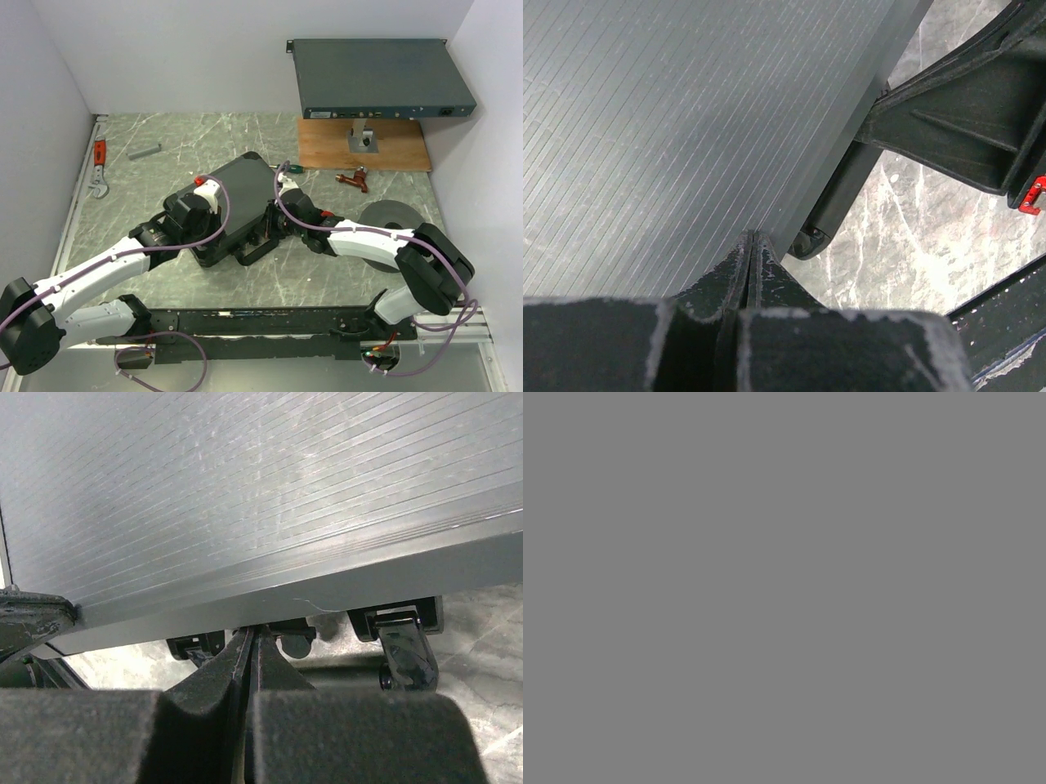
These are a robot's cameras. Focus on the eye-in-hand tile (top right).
the handle @ (832, 204) distance from lens: 25.2 centimeters
pixel (1031, 336) z distance from camera: 34.9 centimeters
line length the handle @ (832, 204) to pixel (890, 138): 7.9 centimeters
direct distance the lid @ (628, 123)–pixel (532, 237): 5.5 centimeters
farther of pixel (532, 237) and pixel (942, 168): pixel (942, 168)
